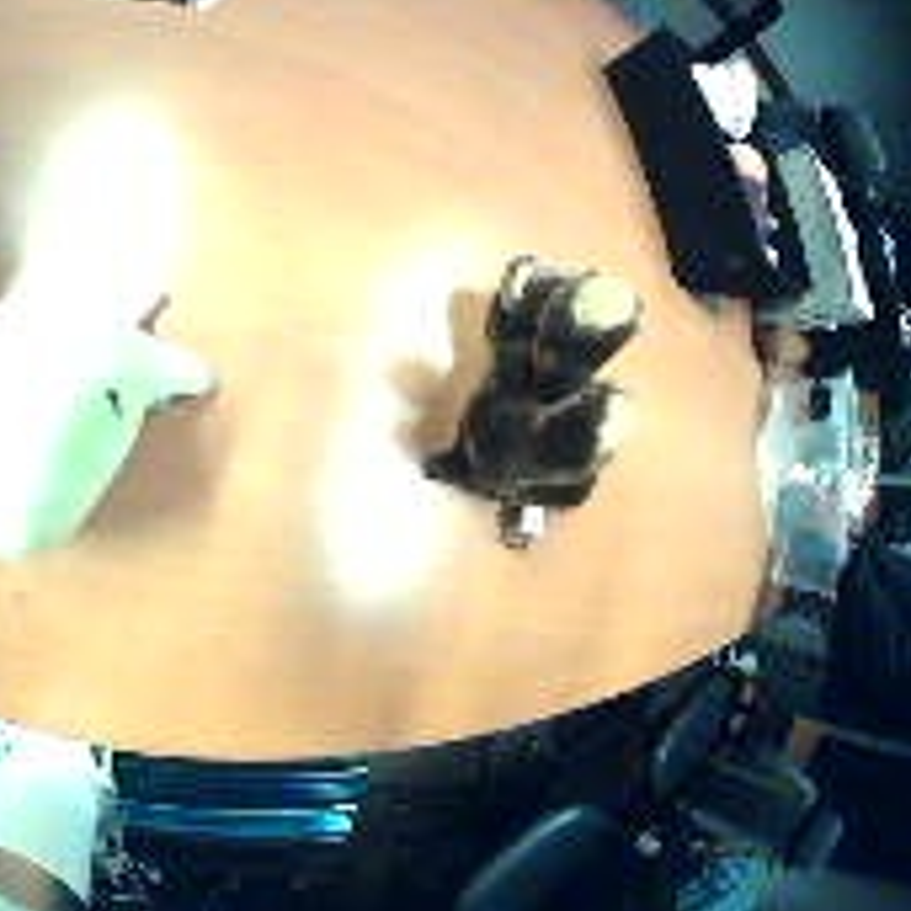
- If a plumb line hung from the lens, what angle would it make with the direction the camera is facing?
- 32 deg.
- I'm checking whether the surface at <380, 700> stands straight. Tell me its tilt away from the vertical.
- 90 deg.
